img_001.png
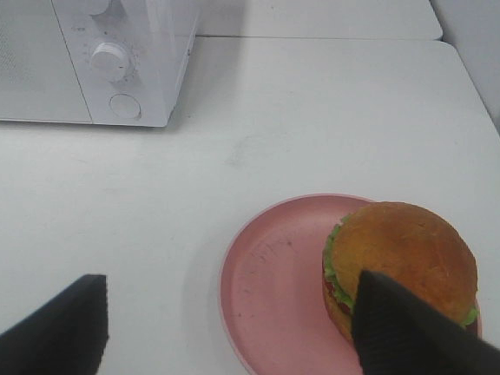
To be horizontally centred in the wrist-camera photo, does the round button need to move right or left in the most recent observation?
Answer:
right
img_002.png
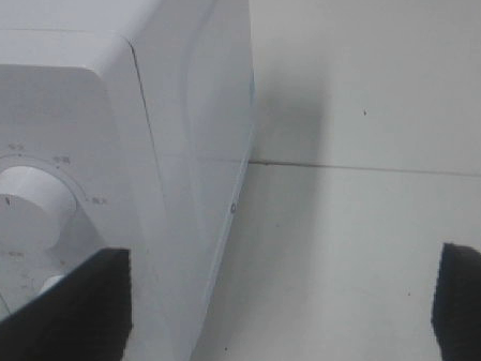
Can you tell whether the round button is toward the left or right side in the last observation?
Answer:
left
